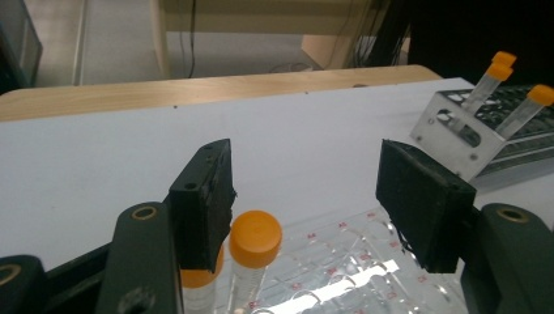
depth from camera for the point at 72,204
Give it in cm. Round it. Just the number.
24

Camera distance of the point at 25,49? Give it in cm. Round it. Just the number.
129

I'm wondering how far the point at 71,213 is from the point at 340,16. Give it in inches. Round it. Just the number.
68

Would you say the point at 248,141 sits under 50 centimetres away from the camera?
yes

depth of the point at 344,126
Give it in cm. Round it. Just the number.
40

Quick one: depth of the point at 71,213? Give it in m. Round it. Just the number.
0.23

